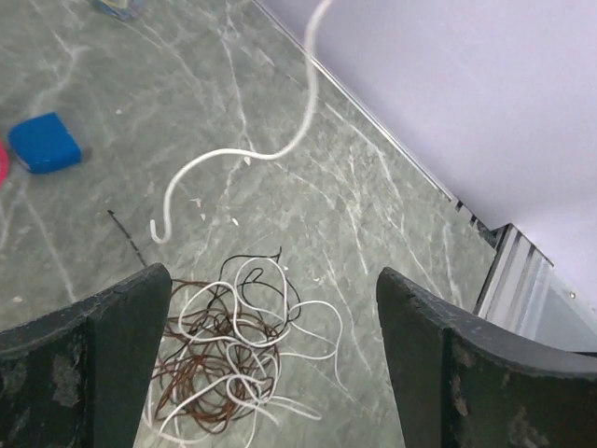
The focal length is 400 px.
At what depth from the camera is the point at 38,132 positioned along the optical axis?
1.044ft

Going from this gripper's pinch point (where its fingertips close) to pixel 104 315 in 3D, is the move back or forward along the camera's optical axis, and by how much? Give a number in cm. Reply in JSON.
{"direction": "back", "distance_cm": 5.4}

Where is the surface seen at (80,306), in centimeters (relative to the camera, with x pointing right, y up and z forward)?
(-5.5, -2.1, 9.9)

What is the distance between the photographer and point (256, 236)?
39.8 cm

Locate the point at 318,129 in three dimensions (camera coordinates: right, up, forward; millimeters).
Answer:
(24, 116, 498)

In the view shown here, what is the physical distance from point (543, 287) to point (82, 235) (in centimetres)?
58.7

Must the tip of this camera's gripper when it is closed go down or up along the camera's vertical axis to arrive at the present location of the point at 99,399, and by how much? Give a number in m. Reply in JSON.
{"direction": "down", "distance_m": 0.023}

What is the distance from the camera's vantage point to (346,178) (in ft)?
1.595

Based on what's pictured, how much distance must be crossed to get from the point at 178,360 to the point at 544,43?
49.1 cm

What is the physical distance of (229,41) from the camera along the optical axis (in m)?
0.488

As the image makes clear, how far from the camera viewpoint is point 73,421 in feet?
0.267

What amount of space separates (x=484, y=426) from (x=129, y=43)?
1.530 ft

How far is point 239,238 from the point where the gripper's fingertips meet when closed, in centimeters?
24.4

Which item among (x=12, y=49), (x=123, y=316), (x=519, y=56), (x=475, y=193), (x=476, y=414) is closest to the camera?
(x=476, y=414)

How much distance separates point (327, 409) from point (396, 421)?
0.256 feet

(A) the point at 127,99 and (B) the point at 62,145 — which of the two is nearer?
(B) the point at 62,145

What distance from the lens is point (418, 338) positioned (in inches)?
4.00

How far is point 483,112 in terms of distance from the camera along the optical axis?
20.54 inches

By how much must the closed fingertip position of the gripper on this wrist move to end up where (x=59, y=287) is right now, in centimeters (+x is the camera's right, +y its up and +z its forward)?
(-17.3, -3.1, 15.2)

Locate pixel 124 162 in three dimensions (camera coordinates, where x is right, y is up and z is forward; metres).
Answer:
(-0.160, 0.056, 0.365)

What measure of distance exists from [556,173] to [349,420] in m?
0.404

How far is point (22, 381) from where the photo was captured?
6.5cm

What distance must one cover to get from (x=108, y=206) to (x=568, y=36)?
0.490 meters

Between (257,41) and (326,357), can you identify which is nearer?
(326,357)

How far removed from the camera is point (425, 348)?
97 millimetres

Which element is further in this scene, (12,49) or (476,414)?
(12,49)

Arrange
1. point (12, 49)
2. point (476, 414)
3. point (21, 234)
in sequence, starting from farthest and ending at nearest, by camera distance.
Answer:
1. point (12, 49)
2. point (21, 234)
3. point (476, 414)
